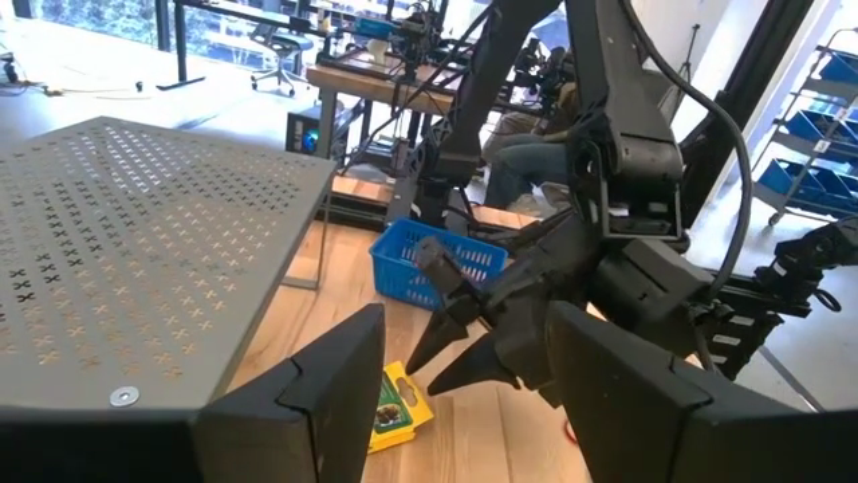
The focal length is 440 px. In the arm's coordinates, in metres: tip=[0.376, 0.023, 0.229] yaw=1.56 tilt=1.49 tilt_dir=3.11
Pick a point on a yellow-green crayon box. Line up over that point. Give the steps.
Yellow-green crayon box: at (404, 411)
Spot straight below the gripper: below the picture
Error right in the picture ≈ 0.008 m
Error up in the picture ≈ 0.179 m
Picture right, in the arm's axes = (cos(yaw), sin(yaw)) = (cos(1.56), sin(1.56)) = (0.011, 1.000)
Picture up, in the arm's axes = (-sin(yaw), cos(yaw)) = (-1.000, 0.011)
Move = error right * picture right + error up * picture up = 0.008 * (0.011, 1.000) + 0.179 * (-1.000, 0.011) = (-0.179, 0.010) m
New position = tip + move = (0.376, 0.023) + (-0.179, 0.010) = (0.197, 0.033) m
Distance to move = sqrt((-0.179)^2 + 0.010^2) = 0.179 m
Lined up already (within 0.02 m)? 0.179 >= 0.02, so no
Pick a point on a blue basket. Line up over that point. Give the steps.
Blue basket: at (404, 283)
Spot straight below the gripper: below the picture
Error right in the picture ≈ -0.007 m
Error up in the picture ≈ 0.347 m
Picture right, in the arm's axes = (cos(yaw), sin(yaw)) = (cos(1.56), sin(1.56)) = (0.011, 1.000)
Picture up, in the arm's axes = (-sin(yaw), cos(yaw)) = (-1.000, 0.011)
Move = error right * picture right + error up * picture up = -0.007 * (0.011, 1.000) + 0.347 * (-1.000, 0.011) = (-0.347, -0.003) m
New position = tip + move = (0.376, 0.023) + (-0.347, -0.003) = (0.029, 0.020) m
Distance to move = sqrt((-0.347)^2 + (-0.003)^2) = 0.347 m
Lined up already (within 0.02 m)? 0.347 >= 0.02, so no
